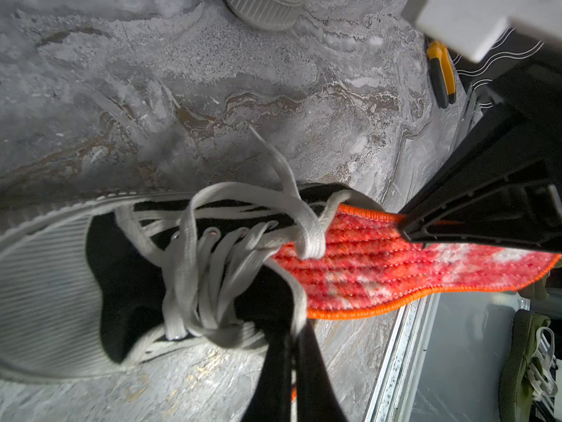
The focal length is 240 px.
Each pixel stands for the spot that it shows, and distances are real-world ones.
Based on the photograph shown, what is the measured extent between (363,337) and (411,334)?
10.4cm

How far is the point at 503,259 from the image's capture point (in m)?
0.151

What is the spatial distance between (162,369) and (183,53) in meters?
0.216

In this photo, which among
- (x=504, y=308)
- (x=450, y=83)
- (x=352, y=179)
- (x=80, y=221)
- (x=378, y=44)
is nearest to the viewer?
(x=80, y=221)

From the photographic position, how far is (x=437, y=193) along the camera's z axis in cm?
13.1

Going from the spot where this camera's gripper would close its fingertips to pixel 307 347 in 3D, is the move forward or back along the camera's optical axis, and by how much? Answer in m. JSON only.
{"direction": "back", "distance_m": 0.020}

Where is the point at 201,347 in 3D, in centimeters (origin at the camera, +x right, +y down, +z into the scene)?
(-5.9, 9.6, 18.7)

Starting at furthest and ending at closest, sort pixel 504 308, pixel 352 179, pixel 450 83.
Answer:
1. pixel 504 308
2. pixel 450 83
3. pixel 352 179

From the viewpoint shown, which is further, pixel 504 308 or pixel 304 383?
pixel 504 308

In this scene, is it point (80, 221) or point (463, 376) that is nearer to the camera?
point (80, 221)

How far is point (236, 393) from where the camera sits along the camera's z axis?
201 millimetres

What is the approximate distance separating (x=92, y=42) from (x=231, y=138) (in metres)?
0.101

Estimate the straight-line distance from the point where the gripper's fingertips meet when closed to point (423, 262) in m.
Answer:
0.109

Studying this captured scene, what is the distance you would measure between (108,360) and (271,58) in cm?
24.7

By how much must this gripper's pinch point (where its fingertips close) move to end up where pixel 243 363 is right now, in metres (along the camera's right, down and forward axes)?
(-0.037, 0.071, 0.106)

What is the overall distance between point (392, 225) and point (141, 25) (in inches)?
8.58

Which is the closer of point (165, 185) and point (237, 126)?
point (165, 185)

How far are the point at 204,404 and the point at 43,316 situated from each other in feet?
0.396

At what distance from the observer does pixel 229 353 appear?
0.198 meters

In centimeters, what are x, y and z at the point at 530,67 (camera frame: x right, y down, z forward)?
(11.1, -5.9, 9.4)

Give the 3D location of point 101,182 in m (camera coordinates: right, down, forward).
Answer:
(-0.113, -0.017, 0.157)

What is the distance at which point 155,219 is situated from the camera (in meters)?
0.153

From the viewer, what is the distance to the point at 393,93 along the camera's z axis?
32.4cm

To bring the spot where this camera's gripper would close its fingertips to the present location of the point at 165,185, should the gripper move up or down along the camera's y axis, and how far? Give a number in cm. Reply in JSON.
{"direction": "up", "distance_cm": 6.3}

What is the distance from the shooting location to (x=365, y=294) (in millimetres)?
150

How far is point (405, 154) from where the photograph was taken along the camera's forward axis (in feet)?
1.097

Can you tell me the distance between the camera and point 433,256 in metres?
0.156
